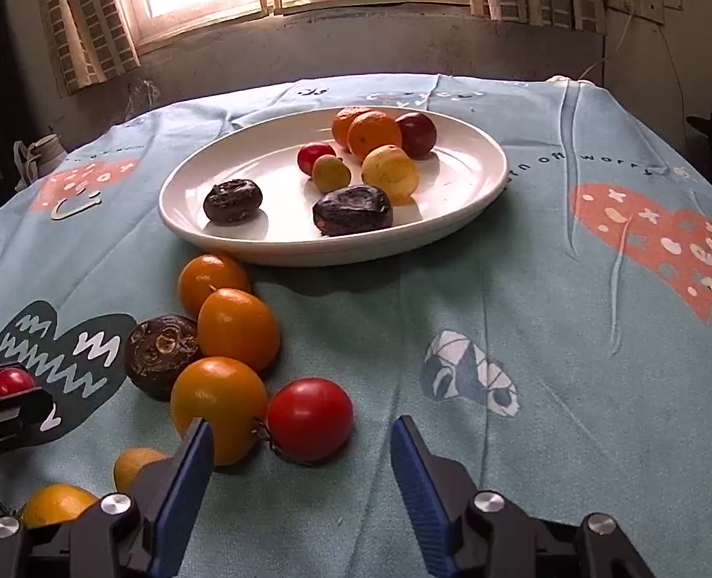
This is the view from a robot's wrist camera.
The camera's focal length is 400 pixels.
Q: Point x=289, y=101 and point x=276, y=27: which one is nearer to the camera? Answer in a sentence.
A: In this photo, of point x=289, y=101 and point x=276, y=27, the one closer to the camera is point x=289, y=101.
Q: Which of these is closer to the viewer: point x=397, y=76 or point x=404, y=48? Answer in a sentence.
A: Weighing point x=397, y=76 against point x=404, y=48 for camera distance, the nearer is point x=397, y=76.
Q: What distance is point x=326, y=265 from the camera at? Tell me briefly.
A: The camera is separated from point x=326, y=265 by 226 mm.
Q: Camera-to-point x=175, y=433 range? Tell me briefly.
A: The camera is separated from point x=175, y=433 by 152 mm.
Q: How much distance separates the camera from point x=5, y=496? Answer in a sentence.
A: In this image, the depth of point x=5, y=496 is roughly 117 mm.
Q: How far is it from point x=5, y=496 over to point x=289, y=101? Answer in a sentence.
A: Taking depth into account, point x=5, y=496 and point x=289, y=101 are 572 mm apart.
